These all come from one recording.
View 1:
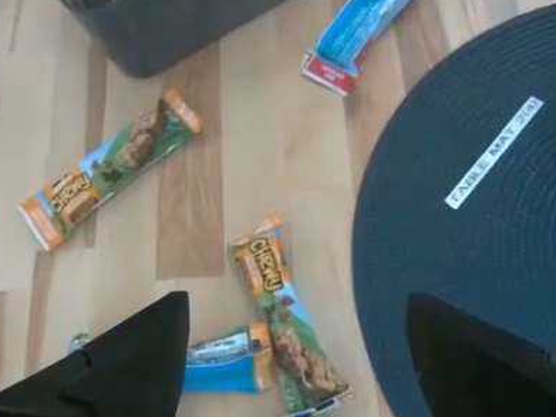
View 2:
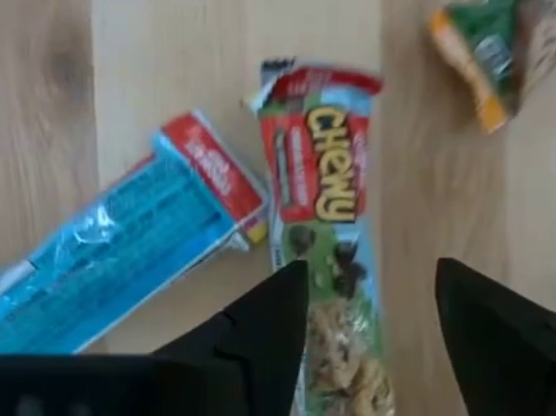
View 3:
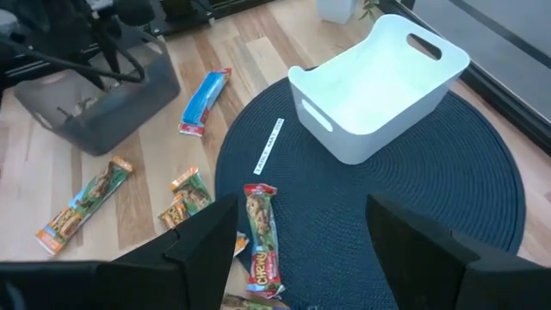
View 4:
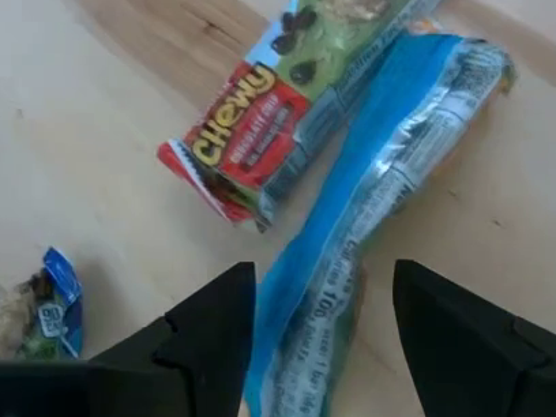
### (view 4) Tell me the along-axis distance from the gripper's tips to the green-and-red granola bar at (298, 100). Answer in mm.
30 millimetres from the fingertips.

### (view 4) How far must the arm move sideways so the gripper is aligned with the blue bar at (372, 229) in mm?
Probably 10 millimetres to the right.

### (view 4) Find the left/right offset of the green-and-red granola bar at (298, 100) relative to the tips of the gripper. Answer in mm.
7 millimetres to the left, roughly.

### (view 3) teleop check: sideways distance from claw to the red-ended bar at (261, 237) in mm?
Close to 27 millimetres to the left.

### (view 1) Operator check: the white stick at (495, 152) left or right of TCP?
The answer is right.

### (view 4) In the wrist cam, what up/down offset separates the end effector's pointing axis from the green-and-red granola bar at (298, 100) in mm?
Estimate: 41 millimetres up.

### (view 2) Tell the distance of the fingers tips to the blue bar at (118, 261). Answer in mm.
Distance is 68 millimetres.

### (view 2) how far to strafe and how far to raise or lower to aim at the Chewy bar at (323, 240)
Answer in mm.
Translate 14 millimetres to the left and 8 millimetres up.

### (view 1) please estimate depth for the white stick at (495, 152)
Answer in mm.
Roughly 301 millimetres from the viewpoint.

